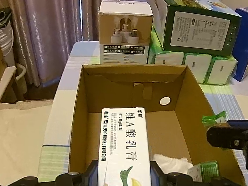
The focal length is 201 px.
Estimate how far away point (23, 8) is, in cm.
119.1
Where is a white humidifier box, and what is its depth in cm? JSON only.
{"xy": [125, 32], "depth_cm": 47.8}
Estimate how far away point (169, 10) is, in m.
0.41
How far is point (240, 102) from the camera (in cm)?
51.5
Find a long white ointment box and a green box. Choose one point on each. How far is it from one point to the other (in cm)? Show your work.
Long white ointment box: pixel (124, 150), depth ≈ 15.0 cm
Green box: pixel (197, 21), depth ≈ 42.7 cm
Gap across the image ≈ 31.1 cm
Depth gap = 42.7 − 15.0 = 27.7 cm
Distance = √(gap across the image² + depth gap²) = √(31.1² + 27.7²) = 41.6 cm
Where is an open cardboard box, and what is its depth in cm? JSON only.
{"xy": [195, 104], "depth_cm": 36.1}
